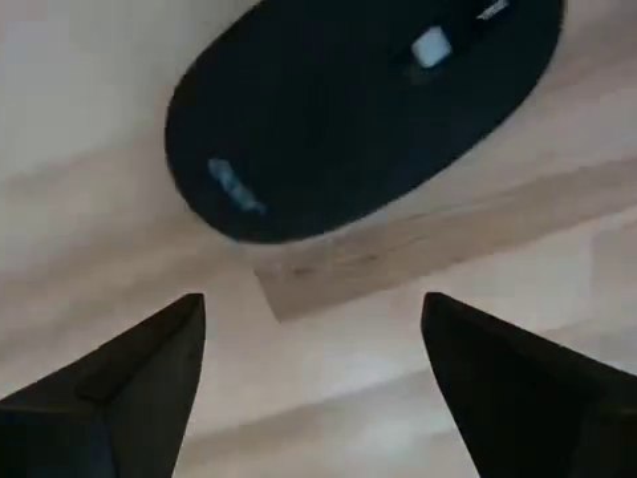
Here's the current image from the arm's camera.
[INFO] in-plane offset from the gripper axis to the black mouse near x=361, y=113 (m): 0.01 right, 0.05 up
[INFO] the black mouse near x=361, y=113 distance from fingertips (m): 0.05
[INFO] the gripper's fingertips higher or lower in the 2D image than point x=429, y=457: higher
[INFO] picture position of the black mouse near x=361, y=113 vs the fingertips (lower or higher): higher
